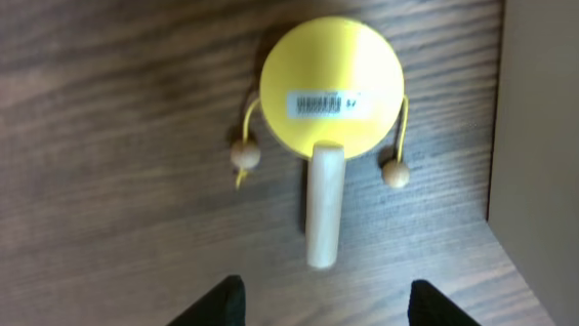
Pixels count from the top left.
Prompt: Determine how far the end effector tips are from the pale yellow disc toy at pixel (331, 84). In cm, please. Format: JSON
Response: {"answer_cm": 6.6}

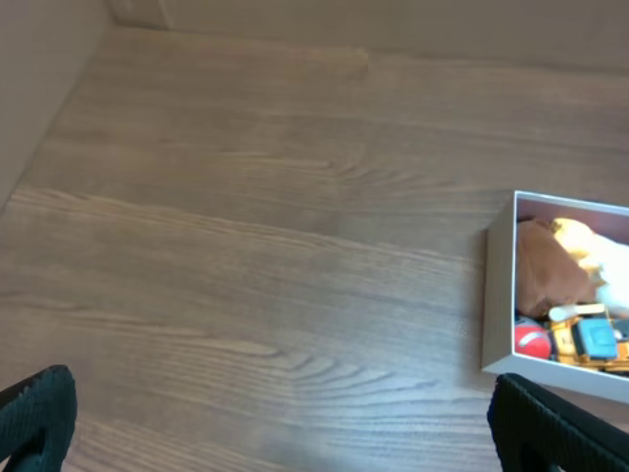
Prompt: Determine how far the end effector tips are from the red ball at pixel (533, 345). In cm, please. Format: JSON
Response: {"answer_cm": 44.1}

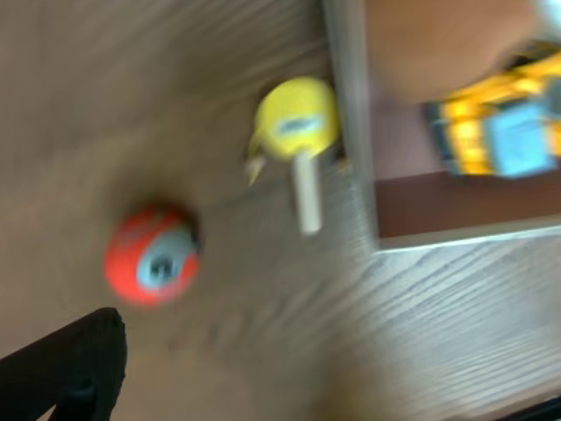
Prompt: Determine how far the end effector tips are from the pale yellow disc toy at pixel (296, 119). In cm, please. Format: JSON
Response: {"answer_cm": 20.7}

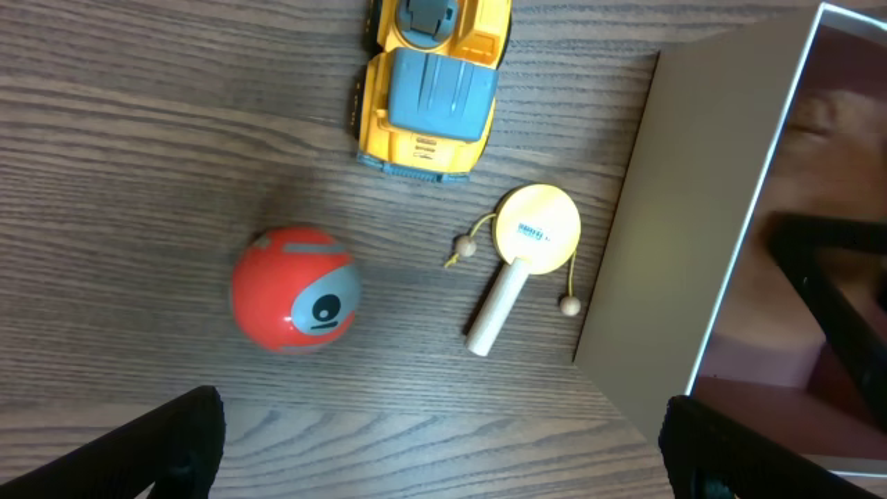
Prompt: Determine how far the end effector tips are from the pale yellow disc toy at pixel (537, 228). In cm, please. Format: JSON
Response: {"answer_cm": 16.8}

